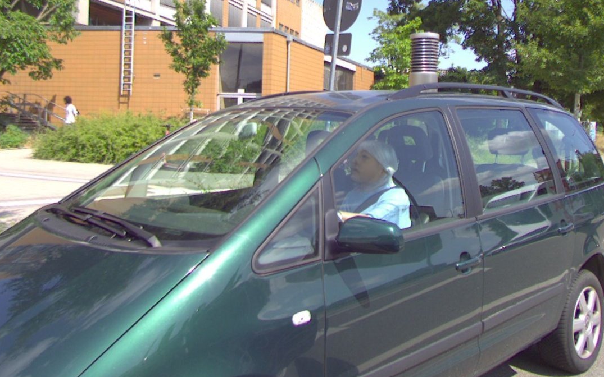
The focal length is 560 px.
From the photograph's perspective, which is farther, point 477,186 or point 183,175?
point 477,186

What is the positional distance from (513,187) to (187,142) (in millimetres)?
2085

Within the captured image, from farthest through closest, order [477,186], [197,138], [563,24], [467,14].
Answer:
[467,14], [563,24], [477,186], [197,138]

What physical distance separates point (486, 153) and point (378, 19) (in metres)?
73.2

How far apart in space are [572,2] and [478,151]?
10184 millimetres

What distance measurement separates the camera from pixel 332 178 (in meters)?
3.65

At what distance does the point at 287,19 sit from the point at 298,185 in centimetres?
5577

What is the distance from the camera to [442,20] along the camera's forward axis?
3268 centimetres

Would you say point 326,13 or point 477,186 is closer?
point 477,186

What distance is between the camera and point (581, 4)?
11.3m

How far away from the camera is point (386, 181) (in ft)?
14.6

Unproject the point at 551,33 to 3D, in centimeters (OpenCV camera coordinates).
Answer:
(498, -298, 1110)

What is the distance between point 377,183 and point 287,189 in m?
0.98

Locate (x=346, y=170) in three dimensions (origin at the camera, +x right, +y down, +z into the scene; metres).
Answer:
(0.28, -0.12, 3.59)

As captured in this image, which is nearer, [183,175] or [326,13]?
[183,175]

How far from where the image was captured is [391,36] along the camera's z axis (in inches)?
873

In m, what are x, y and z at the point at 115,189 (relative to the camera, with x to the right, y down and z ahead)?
(-1.05, 0.00, 3.11)

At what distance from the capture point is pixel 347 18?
5826 millimetres

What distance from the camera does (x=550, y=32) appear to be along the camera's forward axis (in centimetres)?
1117

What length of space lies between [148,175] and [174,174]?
0.77 feet

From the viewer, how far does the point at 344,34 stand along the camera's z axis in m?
5.84

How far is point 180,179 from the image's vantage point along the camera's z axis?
3.42m

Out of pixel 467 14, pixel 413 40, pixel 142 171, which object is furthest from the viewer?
pixel 467 14
